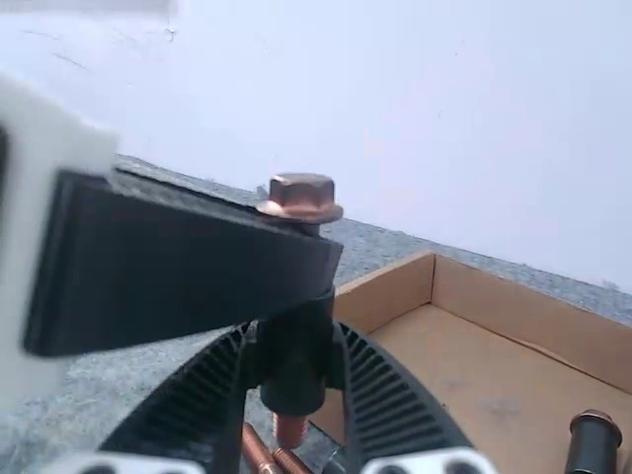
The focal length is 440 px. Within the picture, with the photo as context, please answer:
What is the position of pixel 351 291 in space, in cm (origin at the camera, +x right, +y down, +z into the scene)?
(1.5, 3.1, 25.8)

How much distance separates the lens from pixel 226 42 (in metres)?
0.519

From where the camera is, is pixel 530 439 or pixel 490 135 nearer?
pixel 530 439

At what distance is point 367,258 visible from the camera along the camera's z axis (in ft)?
1.299

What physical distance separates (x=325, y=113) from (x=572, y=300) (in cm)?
29.5

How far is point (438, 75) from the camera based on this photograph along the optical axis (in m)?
0.410

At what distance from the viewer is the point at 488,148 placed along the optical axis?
40.2 cm

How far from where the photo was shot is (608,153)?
0.356 meters

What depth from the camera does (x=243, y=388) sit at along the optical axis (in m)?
0.103

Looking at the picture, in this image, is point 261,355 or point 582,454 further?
point 582,454

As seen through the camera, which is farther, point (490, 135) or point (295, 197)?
point (490, 135)

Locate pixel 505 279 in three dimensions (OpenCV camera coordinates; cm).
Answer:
(11.4, 2.7, 28.4)

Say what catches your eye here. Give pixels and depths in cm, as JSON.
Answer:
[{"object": "black sleeve", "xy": [293, 368], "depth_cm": 11.5}]

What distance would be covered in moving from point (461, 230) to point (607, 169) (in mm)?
129

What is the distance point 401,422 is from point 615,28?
379 millimetres

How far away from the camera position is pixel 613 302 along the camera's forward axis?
0.352m

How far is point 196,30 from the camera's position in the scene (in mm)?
537

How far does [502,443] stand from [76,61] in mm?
738
